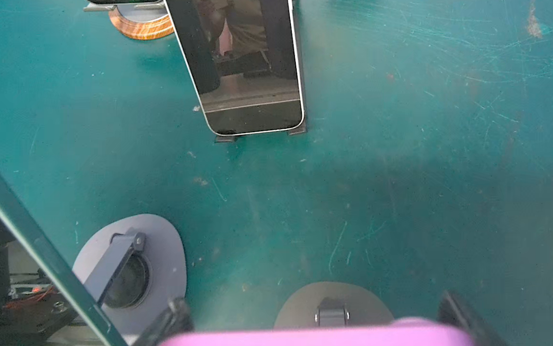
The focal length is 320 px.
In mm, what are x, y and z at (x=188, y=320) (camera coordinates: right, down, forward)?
(-26, 40, 106)

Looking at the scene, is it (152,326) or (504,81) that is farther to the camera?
(504,81)

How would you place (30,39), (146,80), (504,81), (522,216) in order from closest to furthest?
(522,216), (504,81), (146,80), (30,39)

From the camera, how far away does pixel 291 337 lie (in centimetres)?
7.2

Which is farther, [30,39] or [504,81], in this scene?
[30,39]

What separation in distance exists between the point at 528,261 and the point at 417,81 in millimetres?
142

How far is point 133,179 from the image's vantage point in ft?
0.893

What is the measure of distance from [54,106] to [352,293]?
29.4cm

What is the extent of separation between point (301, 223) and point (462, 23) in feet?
0.704

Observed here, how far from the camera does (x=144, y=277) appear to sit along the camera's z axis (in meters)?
0.246

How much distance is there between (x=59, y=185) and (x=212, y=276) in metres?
0.148

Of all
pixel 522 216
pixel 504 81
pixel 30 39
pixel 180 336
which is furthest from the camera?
pixel 30 39

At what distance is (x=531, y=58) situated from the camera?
0.239m

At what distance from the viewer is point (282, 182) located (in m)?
0.250

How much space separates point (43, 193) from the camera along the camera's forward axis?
0.282 meters

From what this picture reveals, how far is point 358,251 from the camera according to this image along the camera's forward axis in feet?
0.744

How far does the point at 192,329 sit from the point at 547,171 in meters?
0.249

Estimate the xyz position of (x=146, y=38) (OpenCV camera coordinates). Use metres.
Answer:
(-0.122, -0.121, 0.307)

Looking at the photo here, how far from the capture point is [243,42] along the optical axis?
19.3 centimetres

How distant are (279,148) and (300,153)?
1.7 cm

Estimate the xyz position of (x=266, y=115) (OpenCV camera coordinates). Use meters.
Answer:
(-0.006, -0.040, 0.232)

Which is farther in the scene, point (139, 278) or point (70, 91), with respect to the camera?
point (70, 91)

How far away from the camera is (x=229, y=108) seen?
0.751 ft
